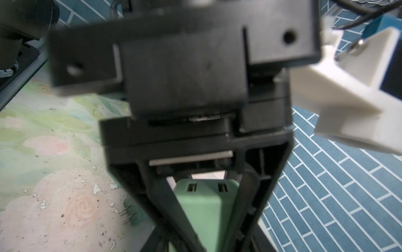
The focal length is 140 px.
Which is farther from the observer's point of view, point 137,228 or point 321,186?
point 321,186

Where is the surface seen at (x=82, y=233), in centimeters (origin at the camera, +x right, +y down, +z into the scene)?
(-14.8, 11.7, 17.2)

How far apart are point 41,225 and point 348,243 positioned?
71.5cm

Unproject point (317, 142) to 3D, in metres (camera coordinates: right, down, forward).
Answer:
(0.451, 0.044, 0.559)

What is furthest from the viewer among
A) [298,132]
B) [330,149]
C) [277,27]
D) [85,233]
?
[298,132]

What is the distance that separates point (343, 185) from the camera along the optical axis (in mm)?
474

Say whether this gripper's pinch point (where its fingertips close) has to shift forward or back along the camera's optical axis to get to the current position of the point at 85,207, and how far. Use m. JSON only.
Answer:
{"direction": "forward", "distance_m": 0.096}

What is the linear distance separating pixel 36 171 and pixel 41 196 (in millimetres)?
33

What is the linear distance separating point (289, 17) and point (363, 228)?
665 millimetres

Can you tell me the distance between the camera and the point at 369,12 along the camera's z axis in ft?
0.320

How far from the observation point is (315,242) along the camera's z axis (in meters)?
0.473

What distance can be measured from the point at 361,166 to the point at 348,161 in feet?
0.105

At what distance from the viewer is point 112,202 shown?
0.713 ft

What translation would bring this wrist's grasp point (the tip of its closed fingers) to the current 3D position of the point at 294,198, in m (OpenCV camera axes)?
(0.356, 0.193, 0.453)

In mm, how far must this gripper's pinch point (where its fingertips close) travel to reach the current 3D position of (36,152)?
246

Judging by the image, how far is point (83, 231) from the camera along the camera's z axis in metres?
0.175

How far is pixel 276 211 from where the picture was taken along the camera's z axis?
0.571 m

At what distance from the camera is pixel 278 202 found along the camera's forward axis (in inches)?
22.68

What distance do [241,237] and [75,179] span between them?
0.800 ft

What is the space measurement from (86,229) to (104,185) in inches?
2.31

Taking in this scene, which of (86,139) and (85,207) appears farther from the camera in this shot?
(86,139)

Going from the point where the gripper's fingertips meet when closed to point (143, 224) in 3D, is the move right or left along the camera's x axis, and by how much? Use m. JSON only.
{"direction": "left", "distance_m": 0.097}

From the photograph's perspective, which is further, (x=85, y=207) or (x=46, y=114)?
(x=46, y=114)

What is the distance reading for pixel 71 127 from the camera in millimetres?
245

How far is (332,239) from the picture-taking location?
451 mm

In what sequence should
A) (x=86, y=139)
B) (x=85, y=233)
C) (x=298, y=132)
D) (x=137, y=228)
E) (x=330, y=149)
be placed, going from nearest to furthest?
1. (x=85, y=233)
2. (x=137, y=228)
3. (x=86, y=139)
4. (x=330, y=149)
5. (x=298, y=132)

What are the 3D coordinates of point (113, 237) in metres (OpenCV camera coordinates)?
(-0.122, 0.135, 0.191)
